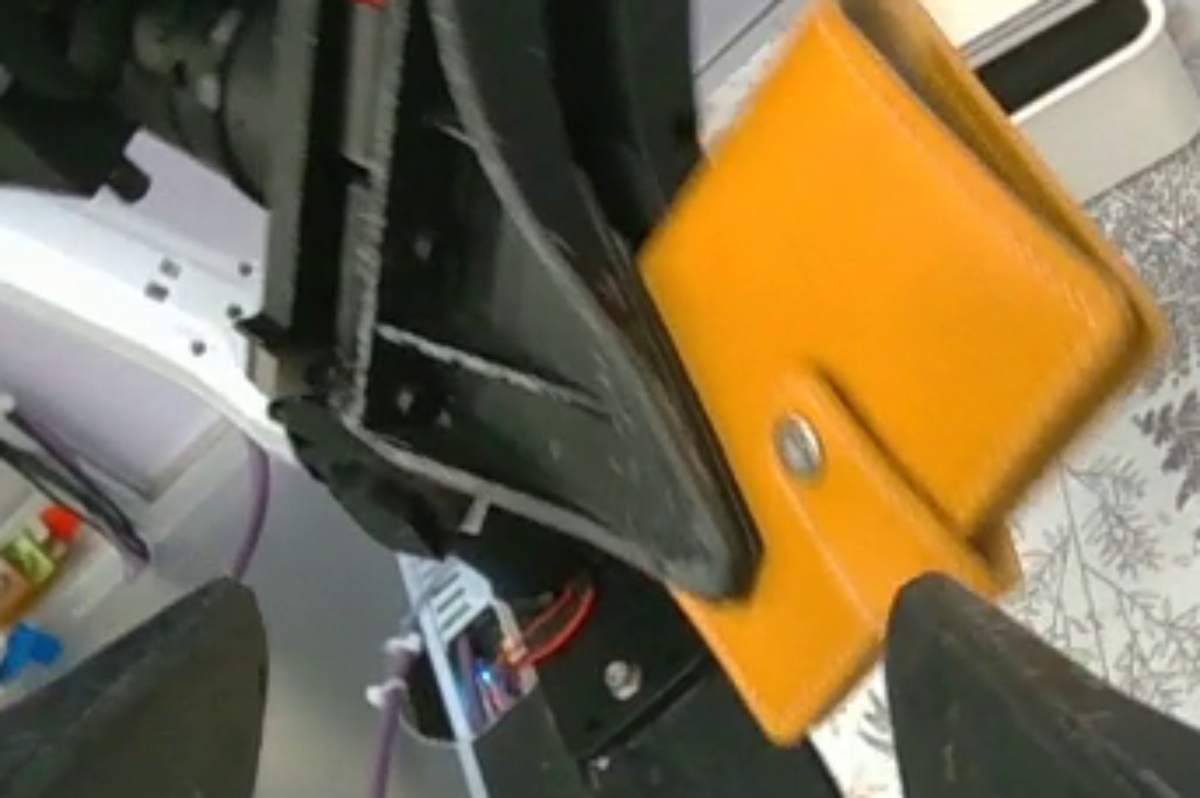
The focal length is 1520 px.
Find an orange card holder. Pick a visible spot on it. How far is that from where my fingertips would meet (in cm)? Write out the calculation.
Where the fingertips would meet: at (572, 600), depth ≈ 14.9 cm
Orange card holder: at (911, 323), depth ≈ 21.2 cm
Forward = object depth - fingertip depth = 21.2 - 14.9 = 6.3 cm
Right of the fingertips ≈ 4.7 cm
Down from the fingertips ≈ -3.1 cm
Distance = sqrt(forward^2 + right^2 + down^2) = sqrt(6.3^2 + 4.7^2 + (-3.1)^2) = 8.4 cm
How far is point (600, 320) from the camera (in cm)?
24.8
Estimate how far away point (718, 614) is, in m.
0.256
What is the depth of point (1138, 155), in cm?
54.2
